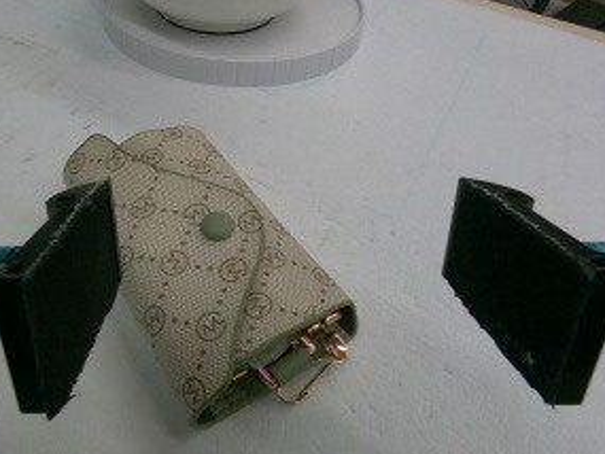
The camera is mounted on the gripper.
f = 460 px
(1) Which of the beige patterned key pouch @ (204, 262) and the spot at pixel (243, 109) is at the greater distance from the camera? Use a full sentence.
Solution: As for the beige patterned key pouch @ (204, 262) and the spot at pixel (243, 109), the farther away is the spot at pixel (243, 109).
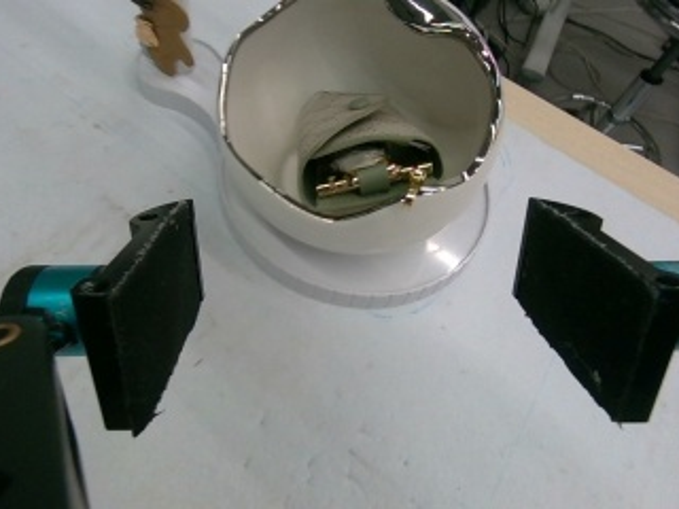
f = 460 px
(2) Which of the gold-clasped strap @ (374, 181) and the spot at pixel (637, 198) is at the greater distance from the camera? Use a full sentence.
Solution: As for the gold-clasped strap @ (374, 181) and the spot at pixel (637, 198), the farther away is the spot at pixel (637, 198).
